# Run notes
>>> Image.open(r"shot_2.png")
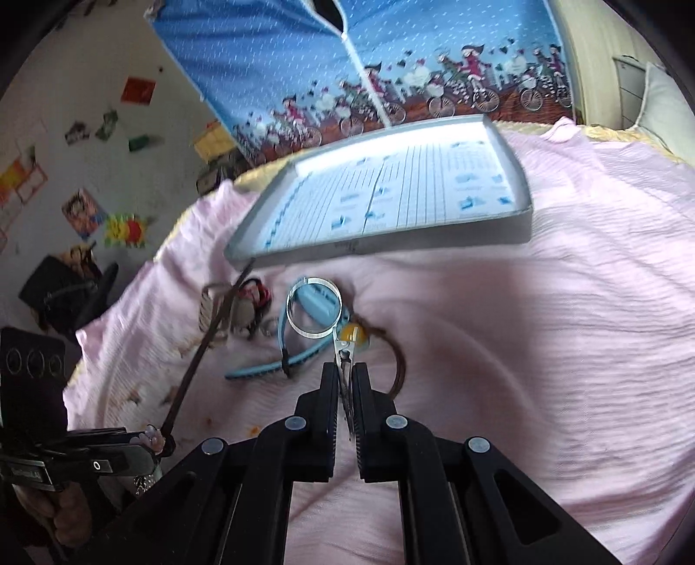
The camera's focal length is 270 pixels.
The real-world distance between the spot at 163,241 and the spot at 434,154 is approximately 2.26m.
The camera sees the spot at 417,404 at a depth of 0.14m.
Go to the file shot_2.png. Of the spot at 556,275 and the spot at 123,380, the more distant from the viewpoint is the spot at 123,380.
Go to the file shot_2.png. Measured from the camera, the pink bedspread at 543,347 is 0.13m away.
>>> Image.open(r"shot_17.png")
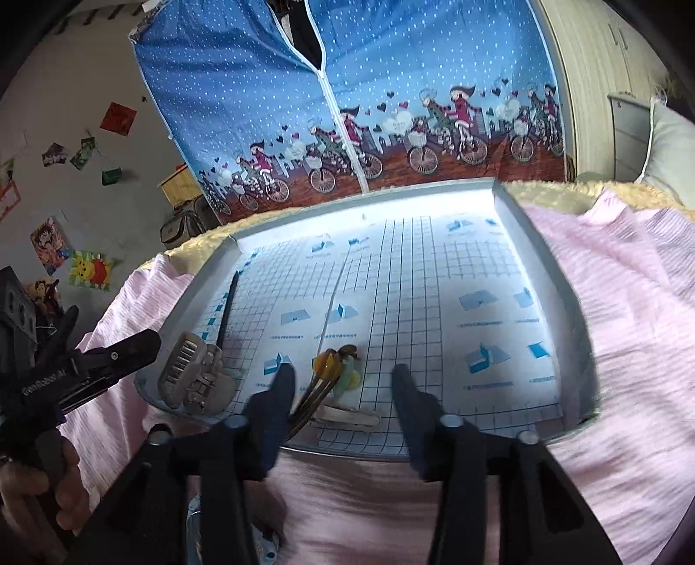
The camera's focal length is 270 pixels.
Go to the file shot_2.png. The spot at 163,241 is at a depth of 1.83m.
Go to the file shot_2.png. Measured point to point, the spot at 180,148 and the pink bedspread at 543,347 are 2.75m apart.
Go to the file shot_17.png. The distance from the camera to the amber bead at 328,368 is 0.15m.
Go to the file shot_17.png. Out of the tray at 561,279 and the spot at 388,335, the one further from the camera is the spot at 388,335.
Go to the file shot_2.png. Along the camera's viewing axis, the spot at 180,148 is 1.81m out.
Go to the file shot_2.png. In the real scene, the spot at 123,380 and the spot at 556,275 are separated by 0.45m, point to point.
